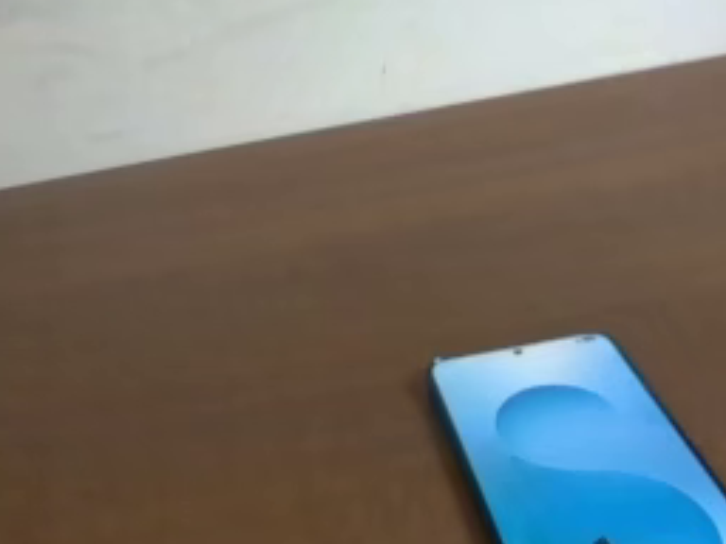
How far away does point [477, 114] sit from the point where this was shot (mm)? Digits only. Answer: 624
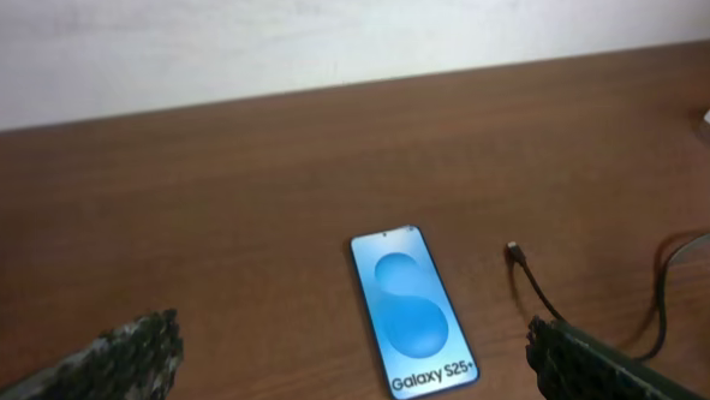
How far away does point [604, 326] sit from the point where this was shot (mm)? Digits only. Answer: 346
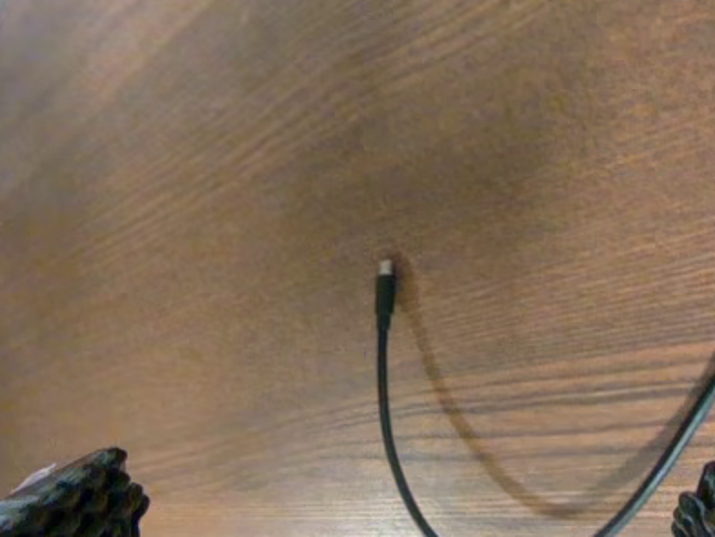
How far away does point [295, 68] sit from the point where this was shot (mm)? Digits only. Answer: 307
